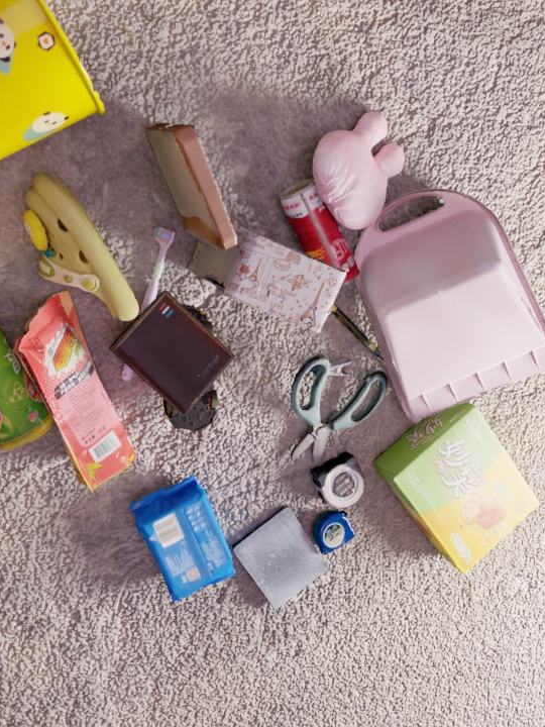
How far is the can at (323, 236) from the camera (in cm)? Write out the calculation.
Edges: (297, 183), (347, 281)
True size ≈ 13.7 cm
Apparent size = √((347 - 297)² + (281 - 183)²) = 110 px
Focal length ≈ 930 px
Depth = focal length · true size / apparent size = 930 · 13.7 / 110 = 115.8 cm
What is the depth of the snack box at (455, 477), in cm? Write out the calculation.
Edges: (415, 424), (502, 539)
True size ≈ 20.6 cm
Apparent size = √((502 - 415)² + (539 - 424)²) = 144 px
Depth = focal length · true size / apparent size = 930 · 20.6 / 144 = 133.0 cm
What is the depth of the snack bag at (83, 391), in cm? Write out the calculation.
Edges: (39, 308), (111, 478)
True size ≈ 21.1 cm
Apparent size = √((111 - 39)² + (478 - 308)²) = 185 px
Depth = focal length · true size / apparent size = 930 · 21.1 / 185 = 106.1 cm
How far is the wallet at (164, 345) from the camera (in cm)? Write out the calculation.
Edges: (136, 317), (211, 385)
True size ≈ 11.9 cm
Apparent size = √((211 - 136)² + (385 - 317)²) = 101 px
Depth = focal length · true size / apparent size = 930 · 11.9 / 101 = 109.6 cm
